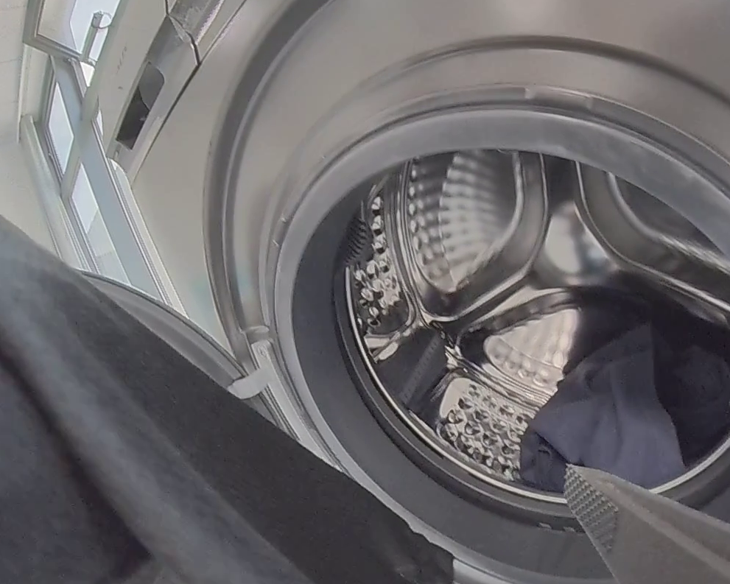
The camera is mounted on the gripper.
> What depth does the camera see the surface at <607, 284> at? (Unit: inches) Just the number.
14.9
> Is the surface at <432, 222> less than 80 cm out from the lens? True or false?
true
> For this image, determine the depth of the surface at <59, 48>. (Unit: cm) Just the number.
193.4
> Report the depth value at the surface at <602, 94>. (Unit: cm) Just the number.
10.1
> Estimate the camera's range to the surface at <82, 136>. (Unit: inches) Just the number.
87.3
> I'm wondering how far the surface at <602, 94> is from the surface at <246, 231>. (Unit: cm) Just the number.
22.3
